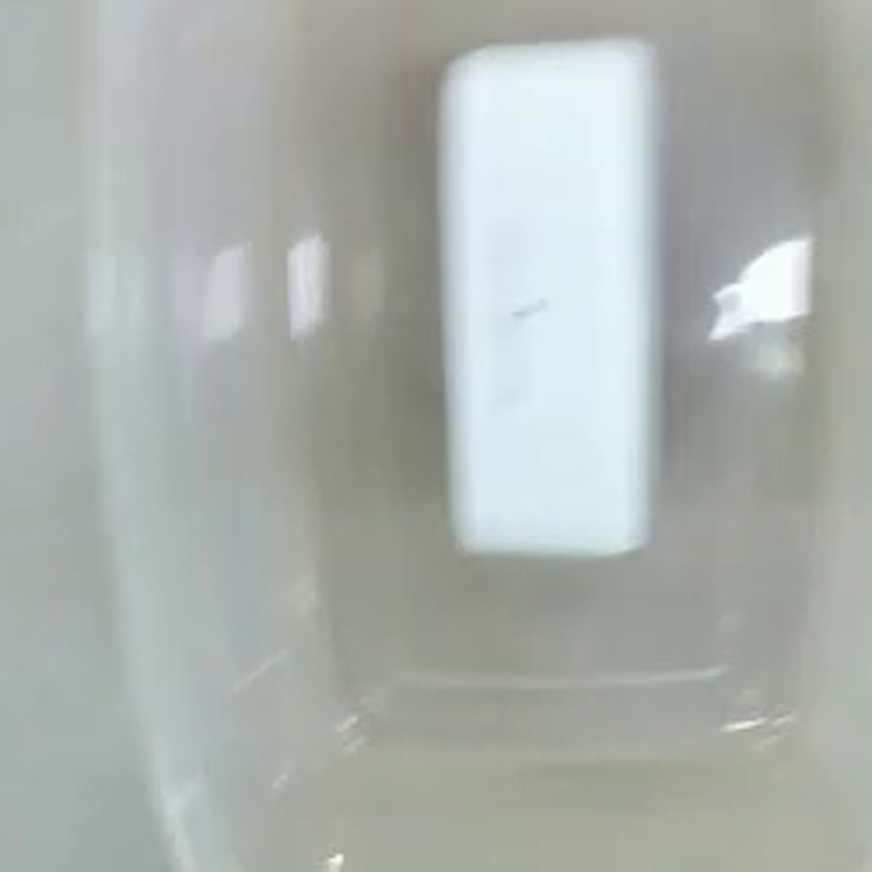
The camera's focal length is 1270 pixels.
How much is the width of the bare clock?
A) 12.3 centimeters
B) 5.6 centimeters

B

Give an estimate of the overall length of the bare clock.
A) 13.7 centimeters
B) 29.6 centimeters

A

Estimate depth: the bare clock.
A) 125.1 centimeters
B) 32.0 centimeters
C) 79.5 centimeters
D) 50.5 centimeters

B

